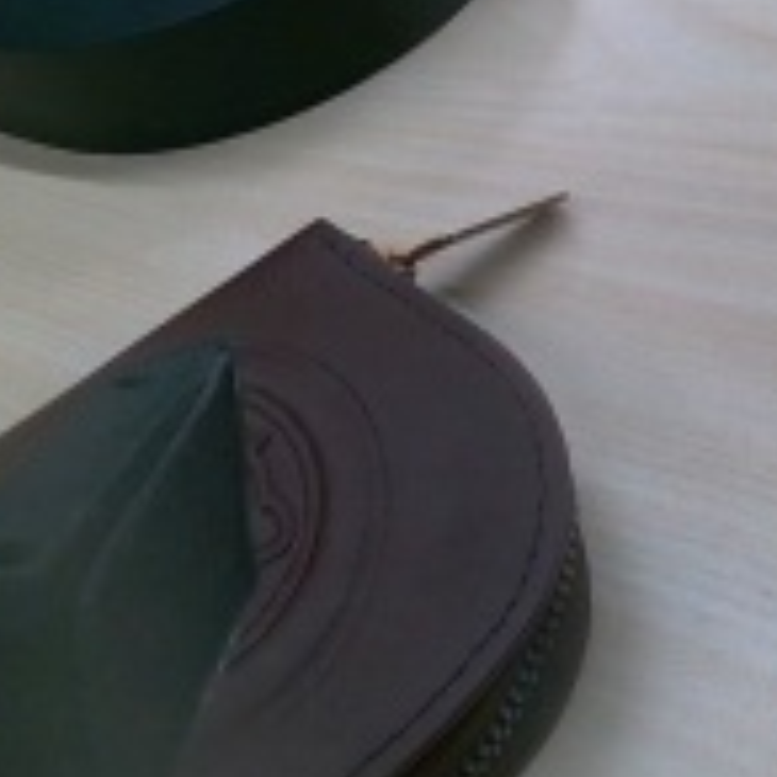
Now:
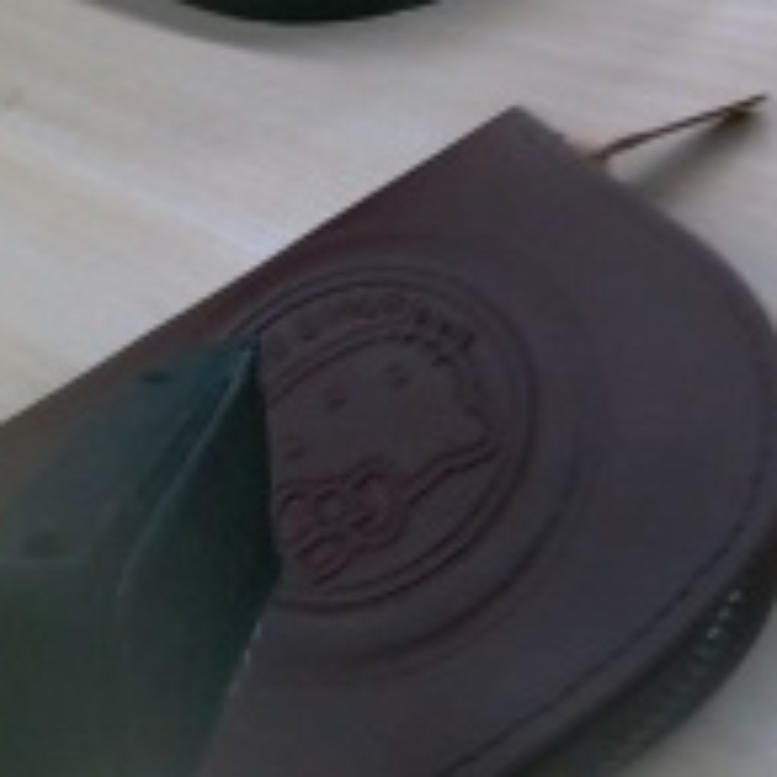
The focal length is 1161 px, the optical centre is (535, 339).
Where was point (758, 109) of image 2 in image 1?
[561, 207]
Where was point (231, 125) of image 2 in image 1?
[70, 253]
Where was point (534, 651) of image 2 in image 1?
[318, 742]
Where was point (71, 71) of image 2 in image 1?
out of view
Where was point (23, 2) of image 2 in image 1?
out of view
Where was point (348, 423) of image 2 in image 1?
hidden
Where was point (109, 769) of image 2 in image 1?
on the gripper
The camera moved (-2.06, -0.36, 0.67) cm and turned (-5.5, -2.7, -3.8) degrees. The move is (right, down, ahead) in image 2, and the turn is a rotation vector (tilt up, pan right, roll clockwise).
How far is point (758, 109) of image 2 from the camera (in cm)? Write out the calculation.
In image 1: (561, 207)
Lens distortion: small
With the camera's turn undone = (561, 207) rotated by (5.5, 2.7, 3.8) degrees = (629, 96)
Disparity in x = 629 − 758 = -129 px
Pixels from centre = 629 − 535 = 94 px
Depth = (focal length × move right − pixels from centre × move ahead) / disparity = (1161 × (-2.06) − 94 × 0.67) / (-129) = (-2391.66 − 62.98) / (-129) = -2454.64 / (-129) = 19.0 cm
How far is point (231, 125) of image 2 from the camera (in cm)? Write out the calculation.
In image 1: (70, 253)
Lens distortion: small
With the camera's turn undone = (70, 253) rotated by (5.5, 2.7, 3.8) degrees = (137, 113)
Disparity in x = 137 − 231 = -94 px
Pixels from centre = 137 − 535 = -398 px
Depth = (focal length × move right − pixels from centre × move ahead) / disparity = (1161 × (-2.06) − (-398) × 0.67) / (-94) = (-2391.66 − (-266.66)) / (-94) = -2125 / (-94) = 22.6 cm
